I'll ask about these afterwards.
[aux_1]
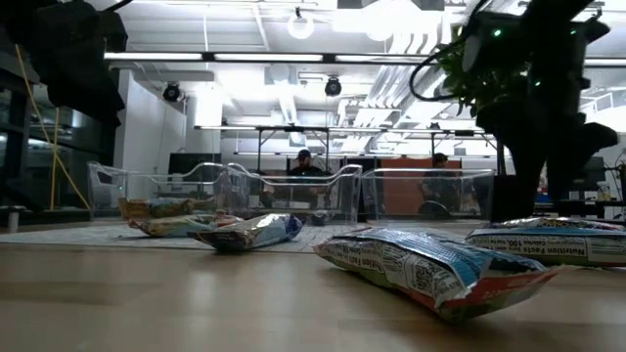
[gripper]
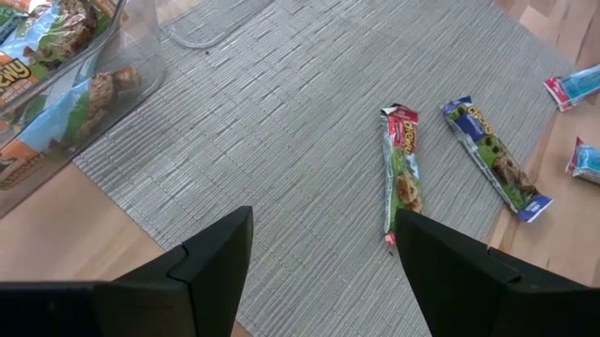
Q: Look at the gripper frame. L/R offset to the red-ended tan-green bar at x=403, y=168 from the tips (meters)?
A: 0.086 m to the right
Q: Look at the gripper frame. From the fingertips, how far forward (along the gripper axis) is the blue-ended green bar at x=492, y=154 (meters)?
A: ~0.209 m
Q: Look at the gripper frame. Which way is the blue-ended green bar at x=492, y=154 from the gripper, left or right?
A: right
